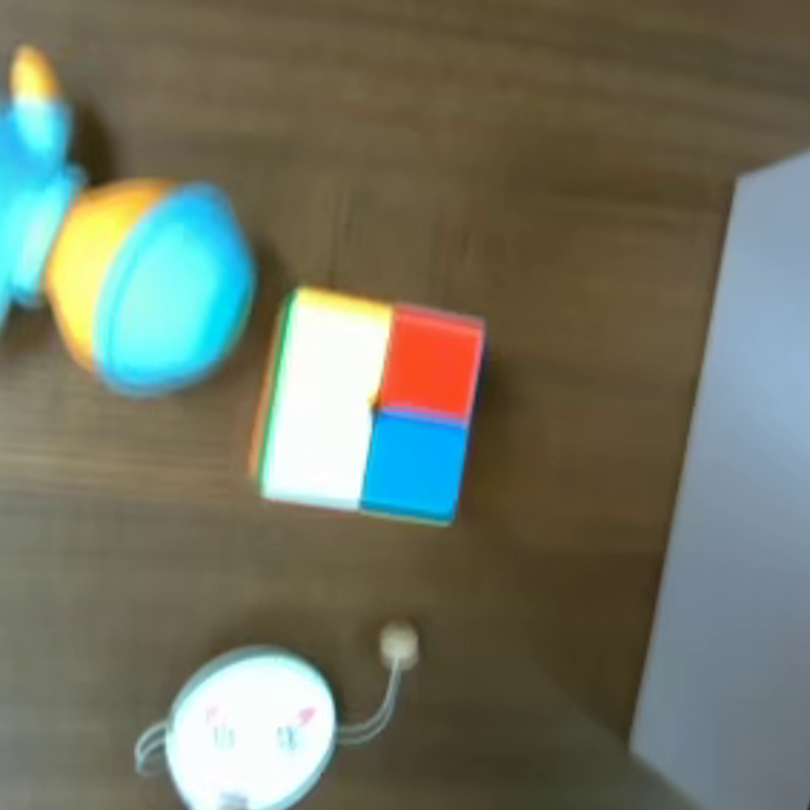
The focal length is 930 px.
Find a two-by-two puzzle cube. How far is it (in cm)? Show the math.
Position in the image: (376, 373)
Edge pixels: (351, 509), (384, 305)
Span in the image = √((384 - 351)² + (509 - 305)²) = 207 px
Real span ≈ 5.1 cm
Depth = focal length · real span / span in the image = 930 · 5.1 / 207 = 22.9 cm
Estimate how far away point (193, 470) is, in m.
0.274
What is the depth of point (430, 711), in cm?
29.3
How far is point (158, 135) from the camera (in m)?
0.266
